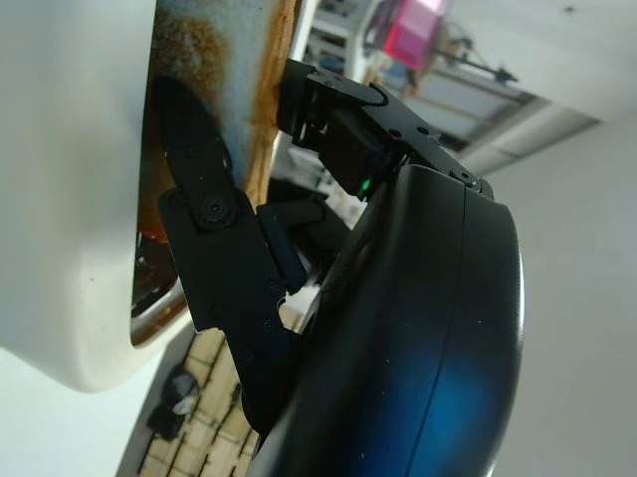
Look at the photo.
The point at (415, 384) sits 5.2 cm from the camera.
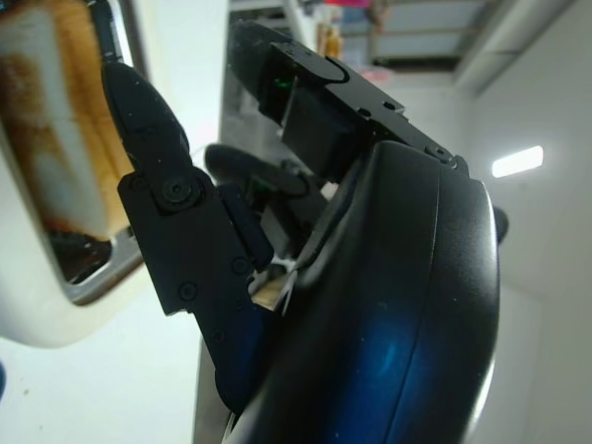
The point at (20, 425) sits 27.7 cm from the camera.
